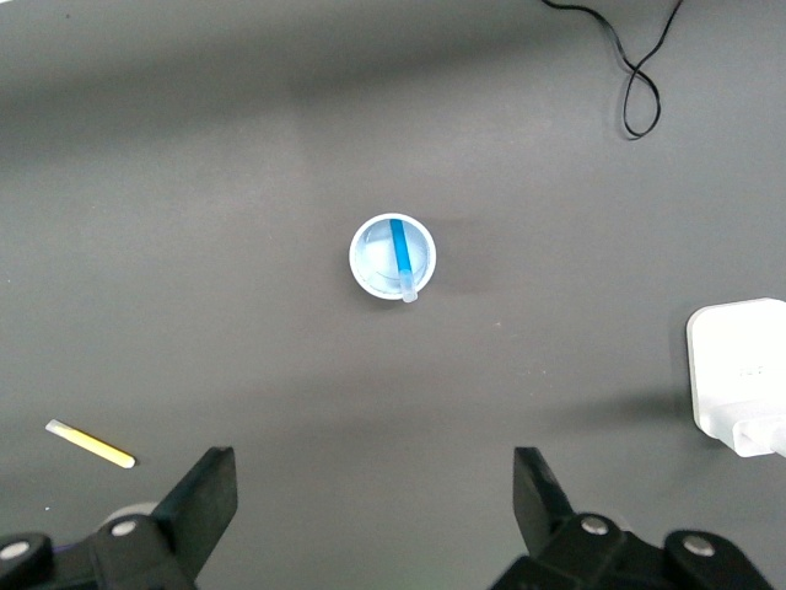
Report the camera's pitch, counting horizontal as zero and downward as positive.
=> 79°
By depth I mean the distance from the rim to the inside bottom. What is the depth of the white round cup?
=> 8.7 centimeters
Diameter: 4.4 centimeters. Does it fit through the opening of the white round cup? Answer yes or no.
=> yes
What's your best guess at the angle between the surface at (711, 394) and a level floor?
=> 4°
